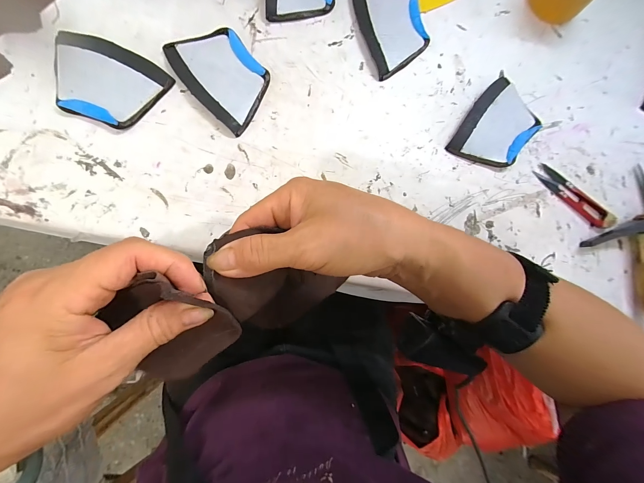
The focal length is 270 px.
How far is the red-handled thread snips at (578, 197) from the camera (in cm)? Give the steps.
Opposite edges: (538, 164), (612, 226)
Actual span ≈ 10.8 cm
Span in the image = sqrt((612 - 538)^2 + (226 - 164)^2) = 97 px
Depth = focal length * actual span / span in the image = 270 * 10.8 / 97 = 30.1 cm
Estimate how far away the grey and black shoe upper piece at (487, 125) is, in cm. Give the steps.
Opposite edges: (507, 78), (449, 153)
Actual span ≈ 10.4 cm
Span in the image = sqrt((507 - 449)^2 + (153 - 78)^2) = 95 px
Depth = focal length * actual span / span in the image = 270 * 10.4 / 95 = 29.6 cm
